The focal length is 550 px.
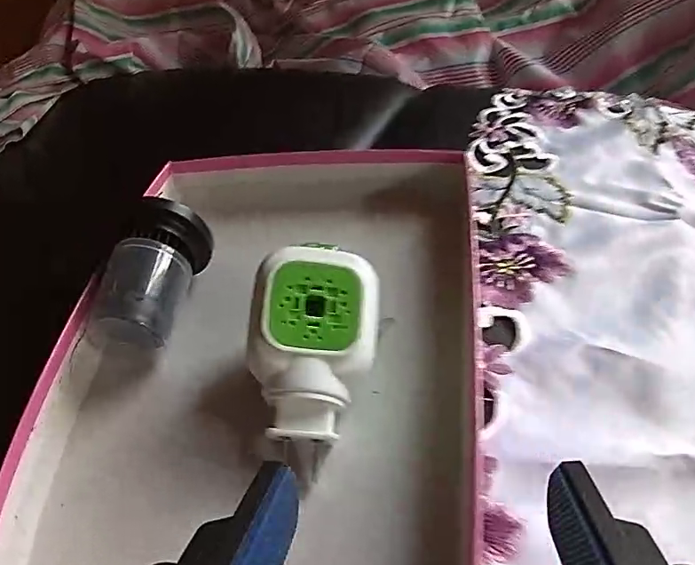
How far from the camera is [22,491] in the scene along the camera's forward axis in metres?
0.196

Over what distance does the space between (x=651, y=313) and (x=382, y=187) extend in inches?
6.50

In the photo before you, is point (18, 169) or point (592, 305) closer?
point (592, 305)

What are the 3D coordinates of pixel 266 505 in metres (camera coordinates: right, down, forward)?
(-0.016, 0.042, 0.098)

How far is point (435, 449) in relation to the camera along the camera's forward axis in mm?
205

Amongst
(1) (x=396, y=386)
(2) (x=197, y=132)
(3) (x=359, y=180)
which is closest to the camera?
(1) (x=396, y=386)

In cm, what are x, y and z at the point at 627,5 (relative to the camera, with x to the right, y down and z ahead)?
(30.3, -32.4, 50.3)

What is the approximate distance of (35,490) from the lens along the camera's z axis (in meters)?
0.203

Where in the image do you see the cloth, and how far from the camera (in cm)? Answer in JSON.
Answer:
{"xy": [656, 326], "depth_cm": 24.0}

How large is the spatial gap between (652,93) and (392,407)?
0.489 m

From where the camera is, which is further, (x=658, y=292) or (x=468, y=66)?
(x=468, y=66)

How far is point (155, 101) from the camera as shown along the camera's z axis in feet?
1.651

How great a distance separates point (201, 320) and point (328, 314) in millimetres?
96

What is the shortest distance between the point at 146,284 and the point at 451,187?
170mm

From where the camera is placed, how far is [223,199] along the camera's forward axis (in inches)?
13.10

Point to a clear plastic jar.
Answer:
(139, 287)

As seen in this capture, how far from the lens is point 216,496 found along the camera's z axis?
0.202 meters

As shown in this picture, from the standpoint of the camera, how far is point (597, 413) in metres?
0.211

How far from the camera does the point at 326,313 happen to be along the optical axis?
0.673 ft
